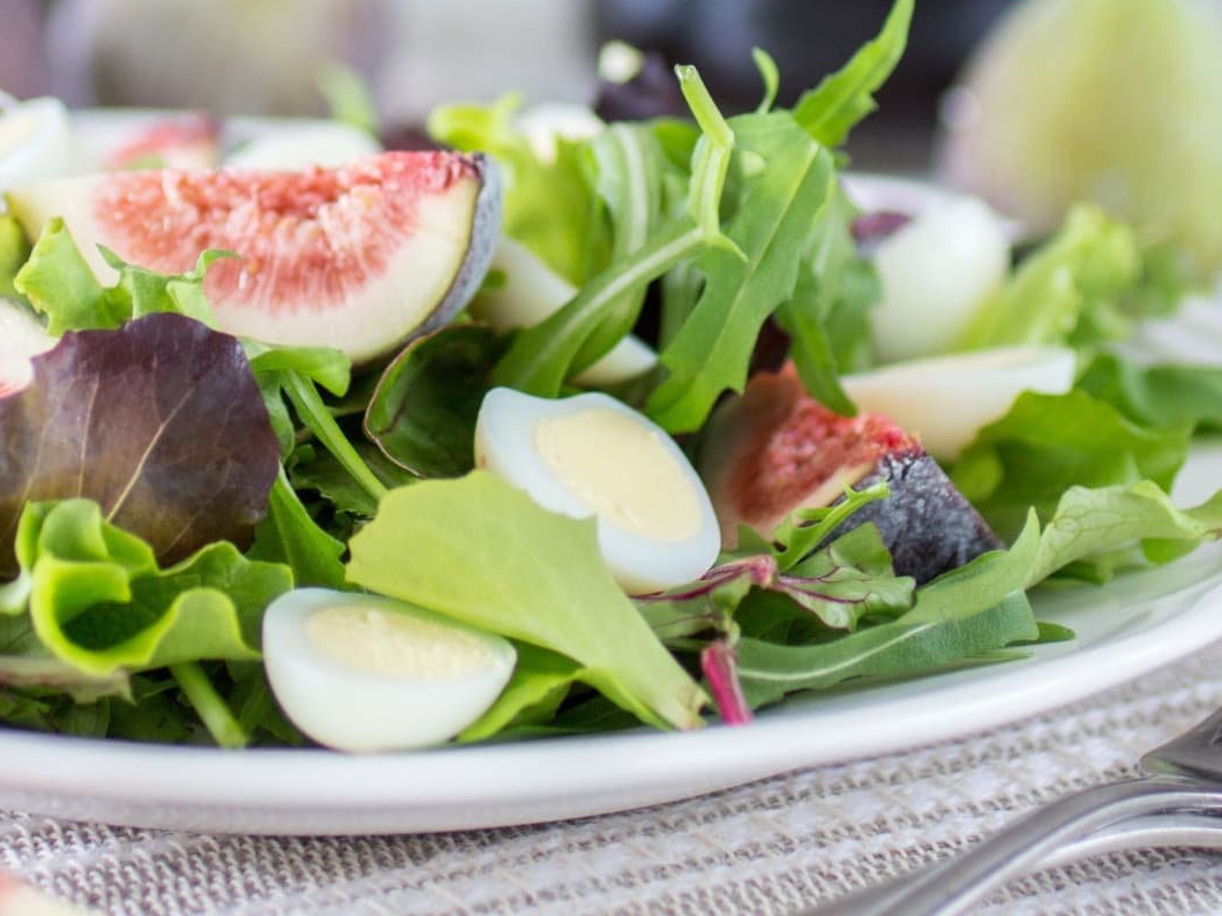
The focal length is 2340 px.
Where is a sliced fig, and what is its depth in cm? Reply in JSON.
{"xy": [298, 240], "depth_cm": 27.4}
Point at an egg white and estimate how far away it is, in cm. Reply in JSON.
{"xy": [376, 693], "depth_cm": 21.5}
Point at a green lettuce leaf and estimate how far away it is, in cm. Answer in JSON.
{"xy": [77, 594], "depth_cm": 22.2}
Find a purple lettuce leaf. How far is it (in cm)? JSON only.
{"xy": [119, 444], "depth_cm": 23.6}
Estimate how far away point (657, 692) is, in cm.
22.4
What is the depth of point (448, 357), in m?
0.28
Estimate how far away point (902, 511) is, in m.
0.26
